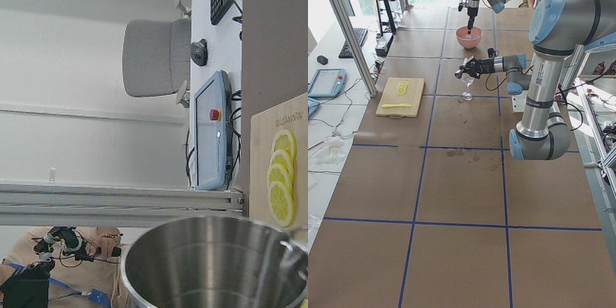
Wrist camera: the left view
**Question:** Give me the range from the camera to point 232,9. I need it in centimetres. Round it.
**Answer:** 113

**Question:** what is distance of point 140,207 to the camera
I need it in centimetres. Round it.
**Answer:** 69

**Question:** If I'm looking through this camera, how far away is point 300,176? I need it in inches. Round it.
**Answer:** 21

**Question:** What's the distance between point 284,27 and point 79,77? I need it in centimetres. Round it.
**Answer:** 218

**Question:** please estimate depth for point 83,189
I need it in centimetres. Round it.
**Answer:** 67

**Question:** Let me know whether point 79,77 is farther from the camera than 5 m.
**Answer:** no

